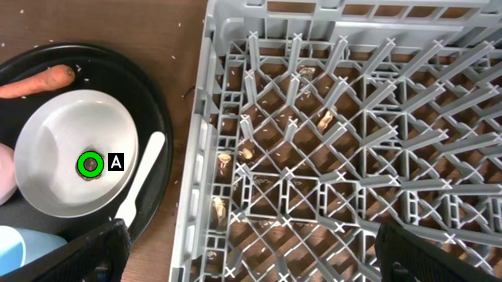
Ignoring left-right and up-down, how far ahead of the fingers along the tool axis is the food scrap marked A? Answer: around 9.5 in
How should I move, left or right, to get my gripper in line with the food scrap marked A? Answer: left
